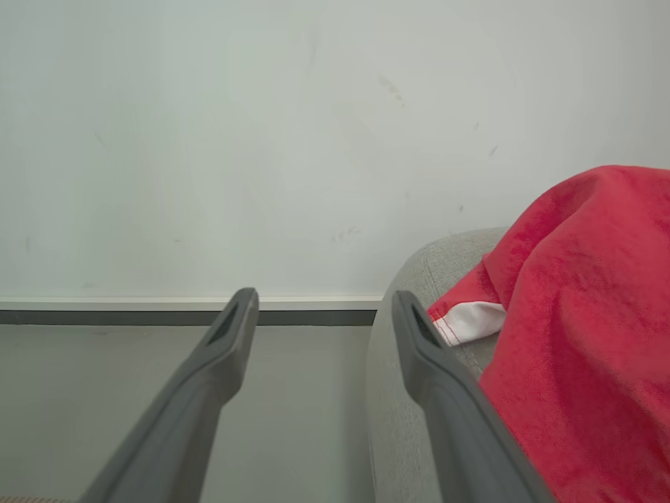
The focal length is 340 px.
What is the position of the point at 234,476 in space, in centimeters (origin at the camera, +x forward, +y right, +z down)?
(43.8, -14.0, 31.0)

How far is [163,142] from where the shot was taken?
51.0 centimetres

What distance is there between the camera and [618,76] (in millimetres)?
464

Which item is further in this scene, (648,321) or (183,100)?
(183,100)

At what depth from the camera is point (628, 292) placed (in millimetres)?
137

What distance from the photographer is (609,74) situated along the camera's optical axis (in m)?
0.464

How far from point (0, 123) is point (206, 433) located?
67.4 centimetres

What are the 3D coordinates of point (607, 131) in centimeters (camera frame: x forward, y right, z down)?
(50.2, 40.0, -17.6)

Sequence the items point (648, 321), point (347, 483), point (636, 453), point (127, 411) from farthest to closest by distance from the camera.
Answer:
point (127, 411), point (347, 483), point (648, 321), point (636, 453)

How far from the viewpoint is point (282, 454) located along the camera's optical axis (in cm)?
46.6

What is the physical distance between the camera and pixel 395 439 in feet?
0.775

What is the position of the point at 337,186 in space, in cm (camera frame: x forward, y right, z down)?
(54.5, 0.3, -10.2)

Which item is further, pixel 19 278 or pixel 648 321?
pixel 19 278

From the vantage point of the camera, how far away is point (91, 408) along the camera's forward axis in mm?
524

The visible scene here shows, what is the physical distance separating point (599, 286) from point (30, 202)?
0.755 m

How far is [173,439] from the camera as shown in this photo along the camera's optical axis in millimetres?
59

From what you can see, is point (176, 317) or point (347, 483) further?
point (176, 317)

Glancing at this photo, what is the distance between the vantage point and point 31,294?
2.133ft

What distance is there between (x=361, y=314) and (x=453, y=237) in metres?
0.375

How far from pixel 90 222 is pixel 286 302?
0.366 meters

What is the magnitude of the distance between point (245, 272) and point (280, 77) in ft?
1.071

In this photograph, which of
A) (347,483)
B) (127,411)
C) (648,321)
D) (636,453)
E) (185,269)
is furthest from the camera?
(185,269)

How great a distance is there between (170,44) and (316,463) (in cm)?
59.9
